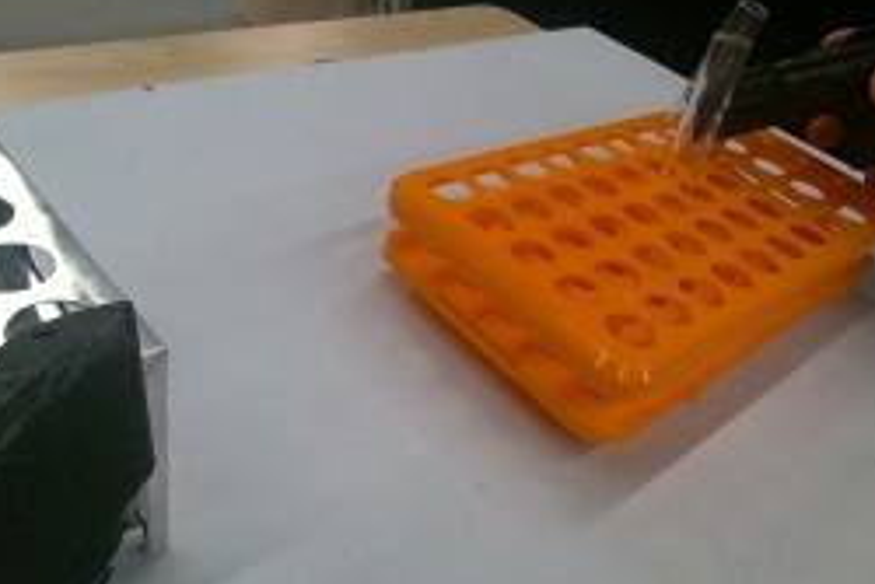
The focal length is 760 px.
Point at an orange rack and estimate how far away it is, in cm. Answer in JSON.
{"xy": [614, 271], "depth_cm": 27.9}
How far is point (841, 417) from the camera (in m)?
0.316
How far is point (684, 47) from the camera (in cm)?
125.1
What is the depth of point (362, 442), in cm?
25.0
